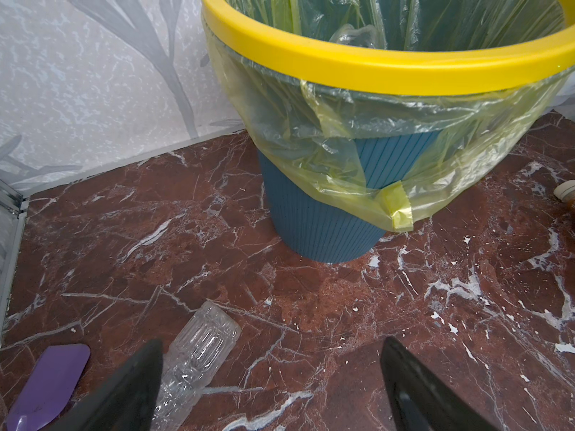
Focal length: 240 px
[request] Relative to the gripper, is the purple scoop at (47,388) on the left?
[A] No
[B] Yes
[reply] B
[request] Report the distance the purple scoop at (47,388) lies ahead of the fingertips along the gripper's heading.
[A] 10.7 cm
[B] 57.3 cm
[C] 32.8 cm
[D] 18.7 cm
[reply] A
